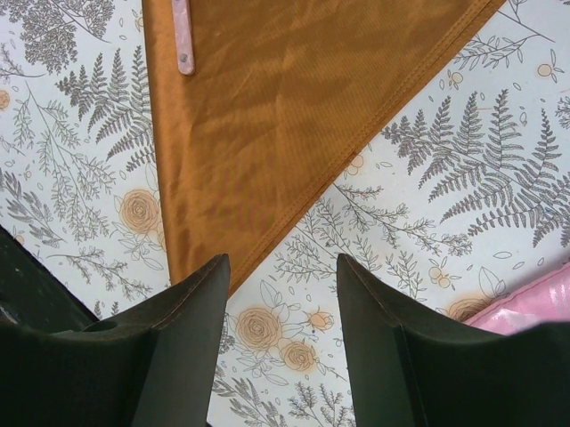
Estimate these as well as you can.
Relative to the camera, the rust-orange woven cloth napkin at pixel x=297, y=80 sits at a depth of 268 millimetres.
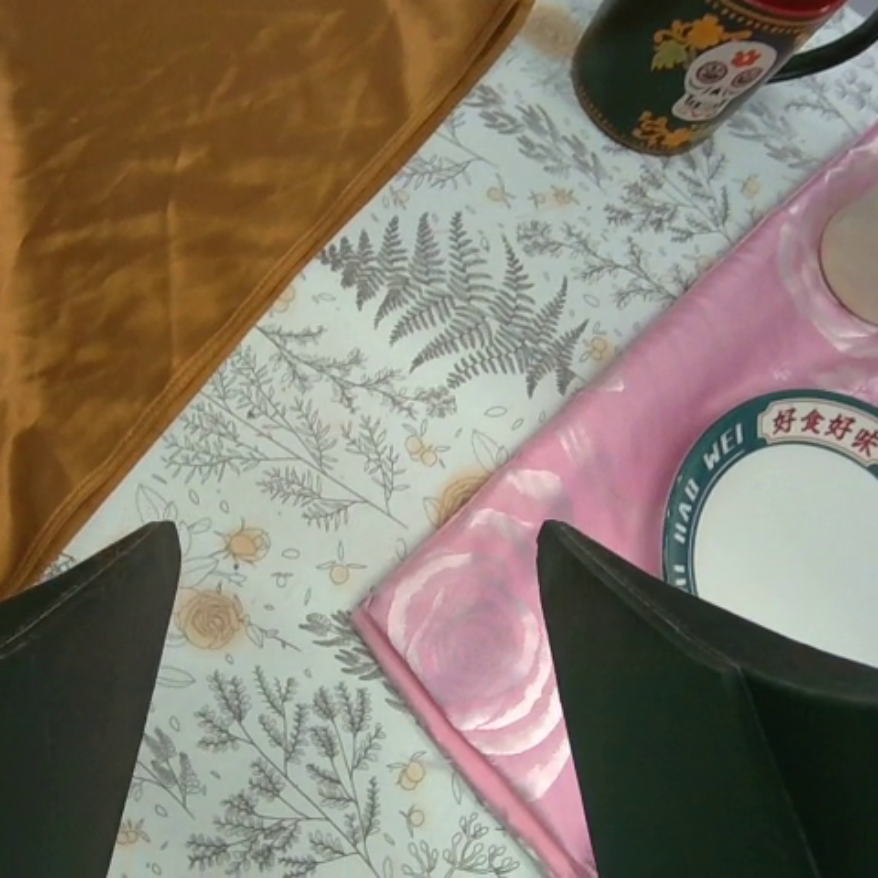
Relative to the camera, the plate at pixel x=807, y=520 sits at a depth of 392 millimetres.
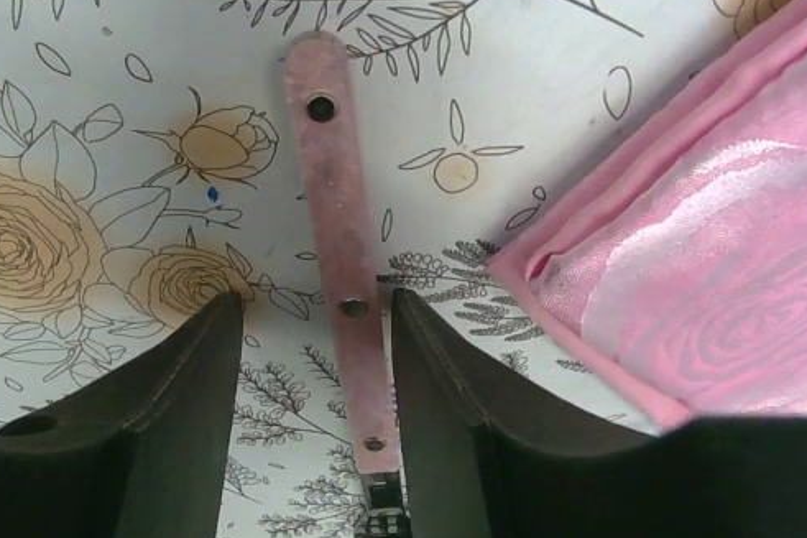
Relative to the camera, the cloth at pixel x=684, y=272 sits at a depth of 119 millimetres.
